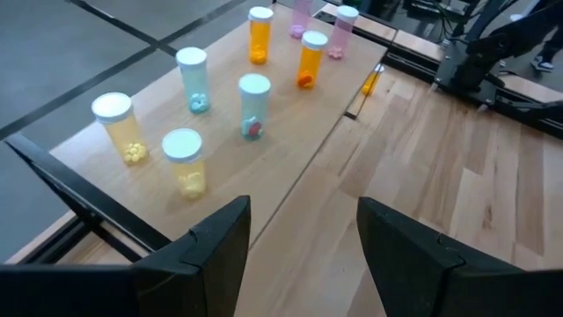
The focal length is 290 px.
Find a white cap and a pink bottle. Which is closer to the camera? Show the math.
White cap: pixel (182, 142), depth ≈ 19.7 cm
Pink bottle: pixel (347, 13), depth ≈ 34.5 cm
Compare the depths: 19.7 < 34.5
Closer: white cap
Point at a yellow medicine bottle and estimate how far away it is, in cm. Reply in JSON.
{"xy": [112, 105], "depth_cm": 20.8}
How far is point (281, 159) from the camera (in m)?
0.276
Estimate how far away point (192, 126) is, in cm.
28.7
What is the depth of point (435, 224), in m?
0.421
